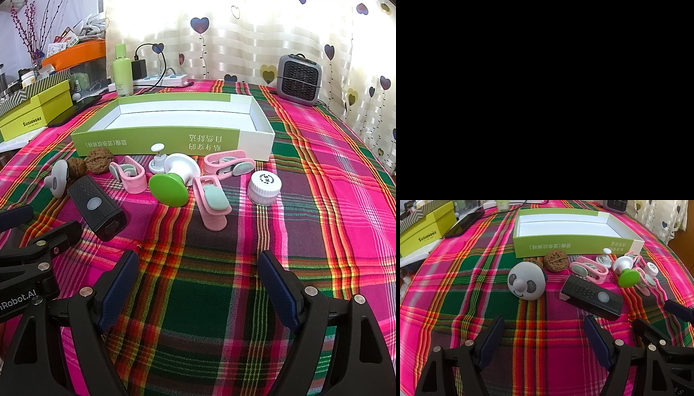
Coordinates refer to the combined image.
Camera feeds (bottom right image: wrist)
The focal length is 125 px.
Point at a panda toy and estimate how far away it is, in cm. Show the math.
Location: (527, 281)
Edges: (521, 298), (532, 262)
Span in the image = √((532 − 521)² + (298 − 262)²) = 38 px
Physical span ≈ 4.0 cm
Depth = focal length × physical span / span in the image = 125 × 4.0 / 38 = 13.2 cm
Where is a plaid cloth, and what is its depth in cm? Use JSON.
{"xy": [544, 341], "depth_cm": 10.6}
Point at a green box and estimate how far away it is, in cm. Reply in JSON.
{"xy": [573, 245], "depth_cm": 17.5}
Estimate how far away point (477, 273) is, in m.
0.163
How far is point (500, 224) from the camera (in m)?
0.281
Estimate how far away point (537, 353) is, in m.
0.099
